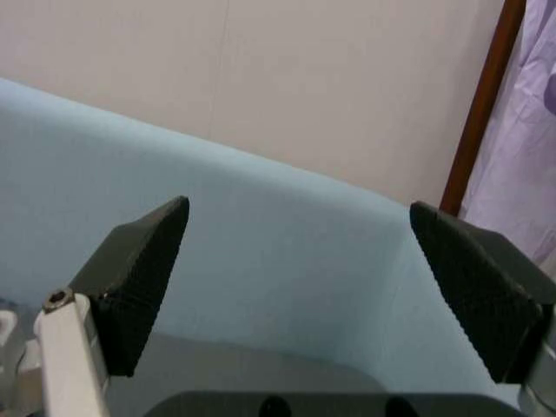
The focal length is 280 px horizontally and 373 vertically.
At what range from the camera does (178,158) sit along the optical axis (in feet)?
1.206

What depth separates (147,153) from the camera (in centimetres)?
36.0

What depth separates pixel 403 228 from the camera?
434 mm

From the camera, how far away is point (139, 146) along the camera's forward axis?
35.9 cm

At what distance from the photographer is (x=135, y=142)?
35.9cm

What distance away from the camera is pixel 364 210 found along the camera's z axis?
0.420 meters
